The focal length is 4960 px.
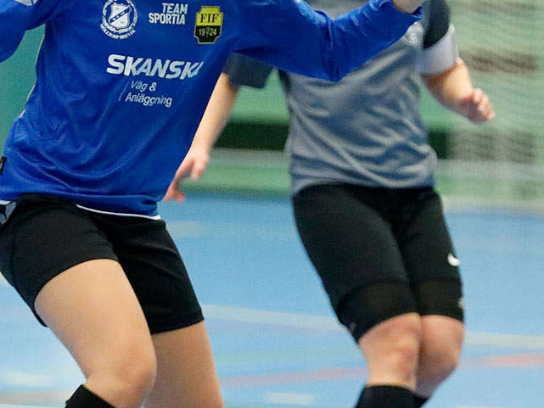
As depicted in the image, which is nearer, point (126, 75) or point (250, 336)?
point (126, 75)

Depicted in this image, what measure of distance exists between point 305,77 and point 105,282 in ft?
7.84

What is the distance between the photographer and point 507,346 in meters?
21.1

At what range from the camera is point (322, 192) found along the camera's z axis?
1323cm

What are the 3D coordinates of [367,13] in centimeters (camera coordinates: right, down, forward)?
(21, -41, 1070)

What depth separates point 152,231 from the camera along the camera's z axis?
403 inches

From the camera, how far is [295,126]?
13.6 meters

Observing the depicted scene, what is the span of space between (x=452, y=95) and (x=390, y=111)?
0.59 feet

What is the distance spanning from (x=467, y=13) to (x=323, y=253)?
71.4ft

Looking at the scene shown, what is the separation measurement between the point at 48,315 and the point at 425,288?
3.30 m

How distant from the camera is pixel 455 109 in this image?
43.7ft

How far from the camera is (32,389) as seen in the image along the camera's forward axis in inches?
704

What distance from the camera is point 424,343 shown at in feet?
42.7

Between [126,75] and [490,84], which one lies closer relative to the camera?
[126,75]

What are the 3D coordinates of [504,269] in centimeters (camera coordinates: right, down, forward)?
(127, 36, 2721)

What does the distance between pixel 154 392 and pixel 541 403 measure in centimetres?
773

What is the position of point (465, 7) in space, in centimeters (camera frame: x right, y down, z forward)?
(135, -138, 3470)

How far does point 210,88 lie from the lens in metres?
10.3

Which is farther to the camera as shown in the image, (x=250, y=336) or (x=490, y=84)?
(x=490, y=84)

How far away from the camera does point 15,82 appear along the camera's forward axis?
39119mm

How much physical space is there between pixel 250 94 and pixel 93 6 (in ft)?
85.4

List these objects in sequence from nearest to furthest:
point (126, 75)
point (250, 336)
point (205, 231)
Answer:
point (126, 75) → point (250, 336) → point (205, 231)

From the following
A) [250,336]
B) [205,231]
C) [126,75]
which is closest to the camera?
[126,75]
